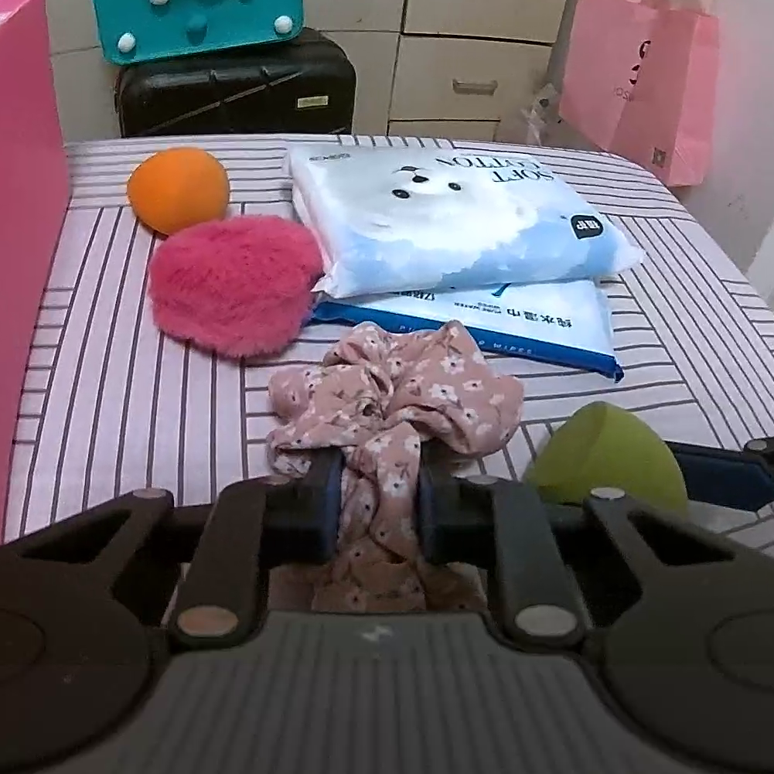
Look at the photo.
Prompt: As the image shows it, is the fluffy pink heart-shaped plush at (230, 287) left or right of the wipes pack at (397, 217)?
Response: left

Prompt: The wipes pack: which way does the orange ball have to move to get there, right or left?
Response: right

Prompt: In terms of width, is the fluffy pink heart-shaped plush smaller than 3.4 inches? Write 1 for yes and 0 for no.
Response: 1

